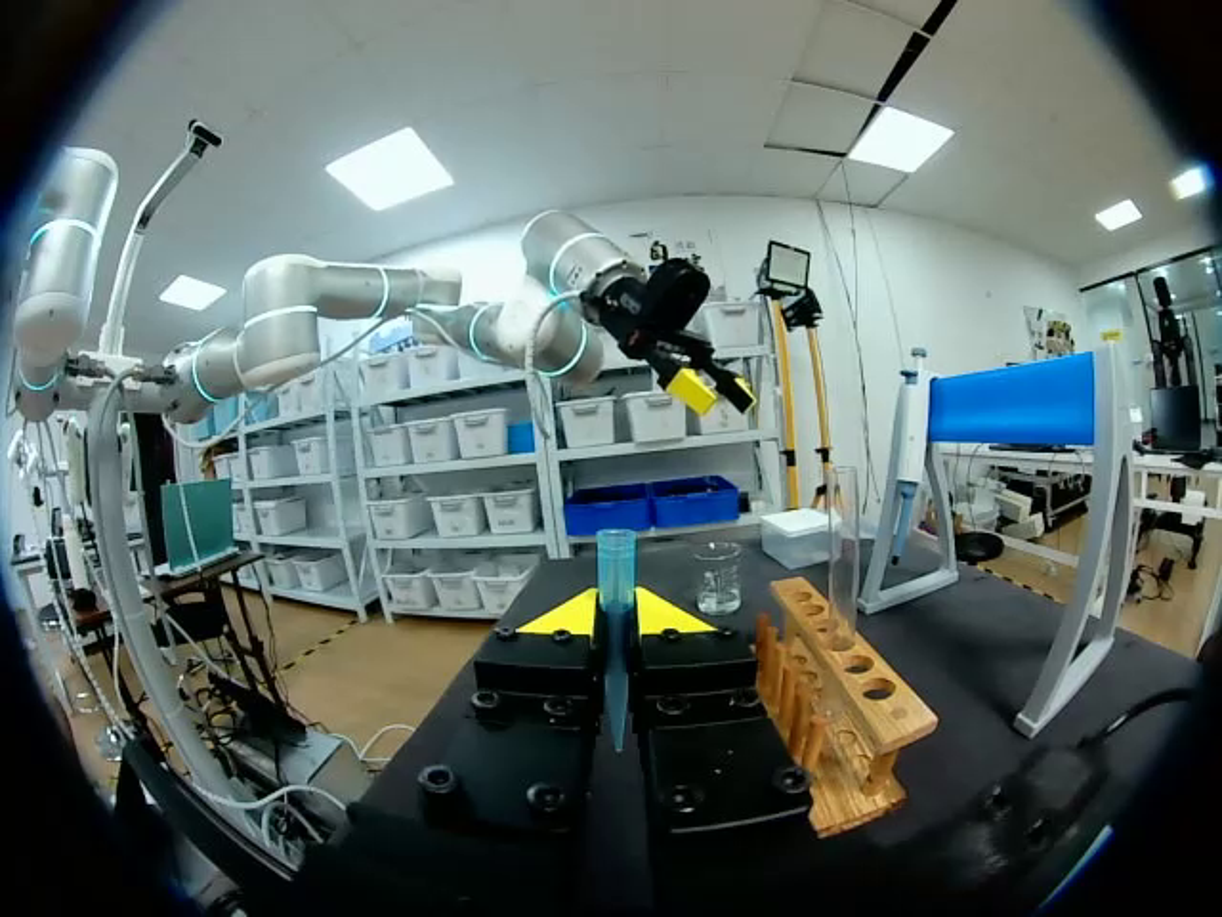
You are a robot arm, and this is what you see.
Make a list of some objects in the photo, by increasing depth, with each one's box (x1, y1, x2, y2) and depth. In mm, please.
wooden test tube rack: [756, 577, 938, 837], 176 mm
white box: [760, 508, 838, 569], 581 mm
white box: [622, 392, 685, 443], 1851 mm
blue plastic bin: [649, 476, 739, 527], 1856 mm
blue plastic bin: [563, 483, 651, 537], 1888 mm
white box: [697, 302, 762, 350], 1895 mm
white box: [451, 409, 508, 458], 1943 mm
white box: [558, 395, 615, 449], 1970 mm
white box: [384, 564, 437, 611], 1991 mm
white box: [405, 416, 458, 464], 2006 mm
white box: [292, 436, 355, 476], 2009 mm
blue plastic bin: [508, 420, 535, 455], 2015 mm
white box: [428, 495, 487, 537], 2025 mm
white box: [407, 346, 456, 388], 2037 mm
white box: [481, 487, 538, 533], 2038 mm
white box: [369, 495, 433, 541], 2058 mm
white box: [367, 424, 412, 466], 2064 mm
white box: [292, 552, 346, 592], 2148 mm

